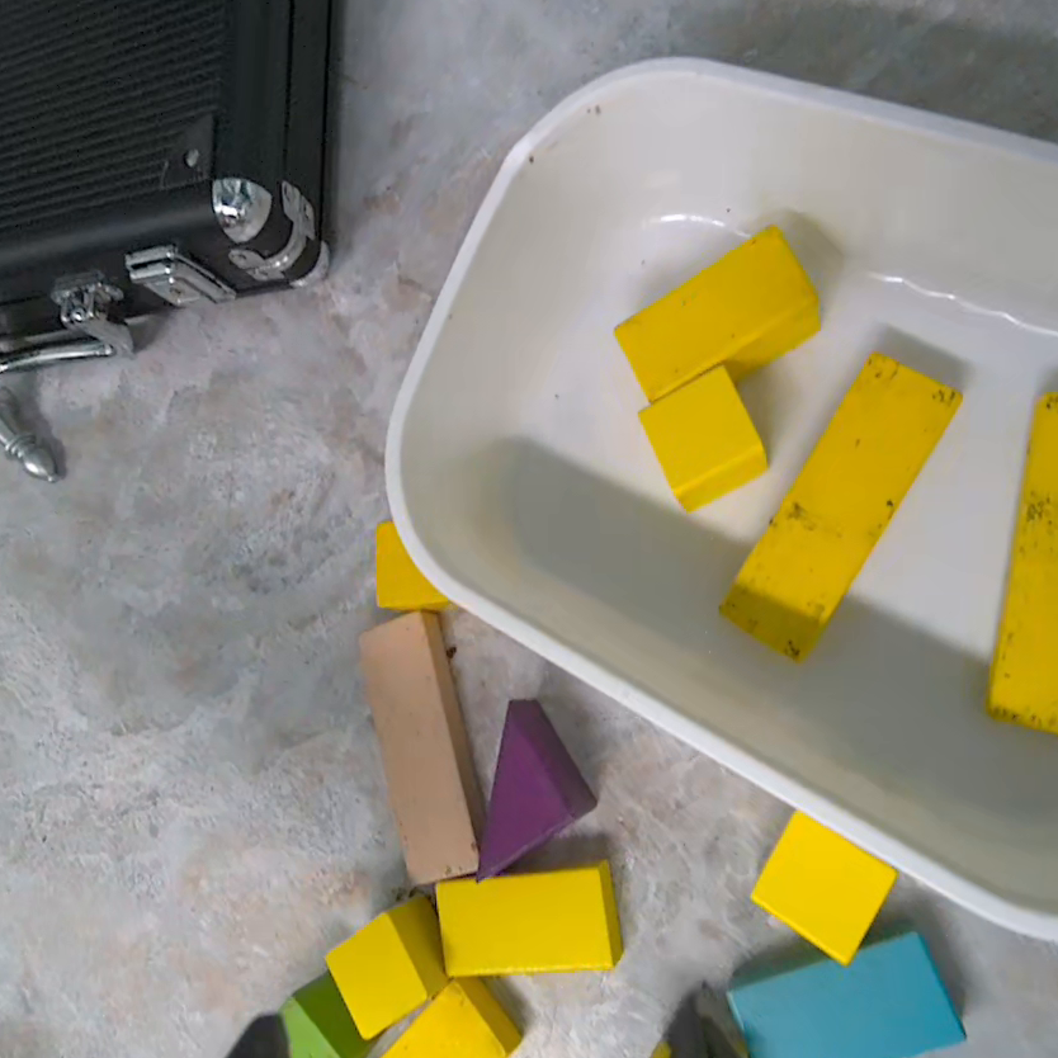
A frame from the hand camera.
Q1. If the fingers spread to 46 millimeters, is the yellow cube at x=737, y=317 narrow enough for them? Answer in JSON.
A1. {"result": true}

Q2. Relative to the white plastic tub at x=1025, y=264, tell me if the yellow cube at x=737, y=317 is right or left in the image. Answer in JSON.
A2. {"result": "left"}

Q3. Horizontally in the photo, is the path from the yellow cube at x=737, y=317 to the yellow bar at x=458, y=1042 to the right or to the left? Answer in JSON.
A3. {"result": "left"}

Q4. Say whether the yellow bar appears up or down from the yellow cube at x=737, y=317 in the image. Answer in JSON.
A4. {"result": "down"}

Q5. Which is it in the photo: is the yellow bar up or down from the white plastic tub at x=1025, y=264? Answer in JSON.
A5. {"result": "down"}

